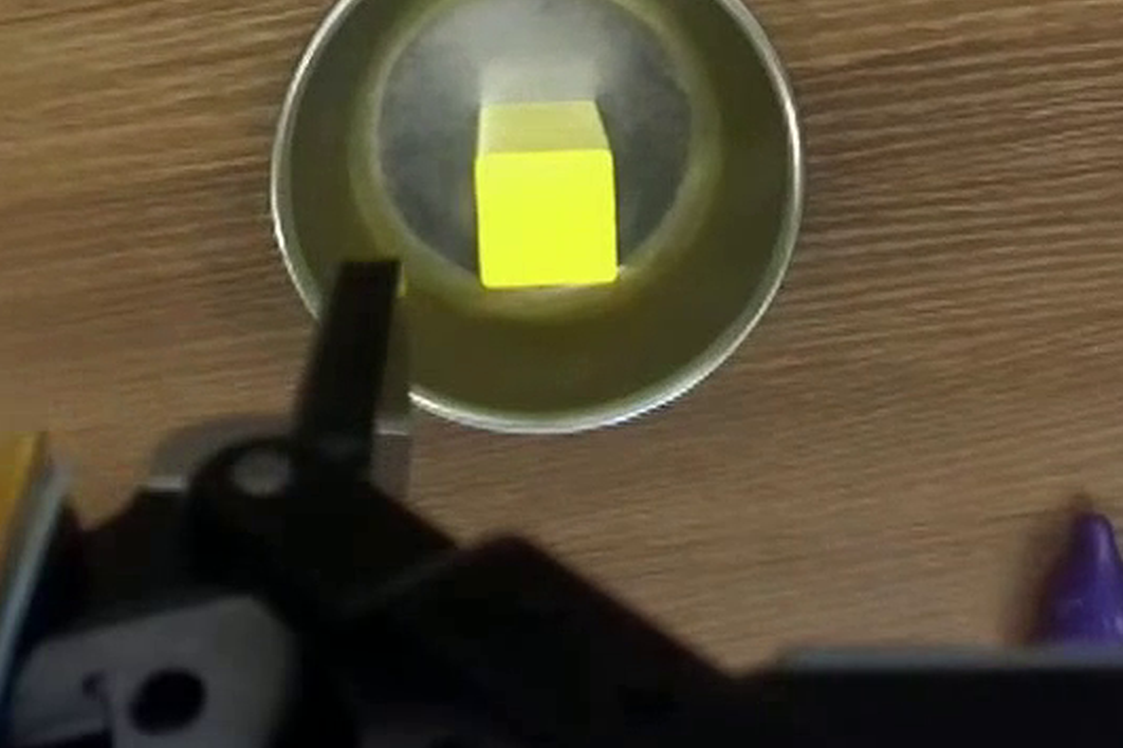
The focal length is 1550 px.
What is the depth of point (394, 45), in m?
0.386
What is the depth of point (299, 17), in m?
0.387
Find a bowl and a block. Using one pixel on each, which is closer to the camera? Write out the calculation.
Bowl: at (559, 372), depth ≈ 37.4 cm
Block: at (546, 218), depth ≈ 32.2 cm
Comparison: 32.2 < 37.4
Closer: block
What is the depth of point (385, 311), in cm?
14.1
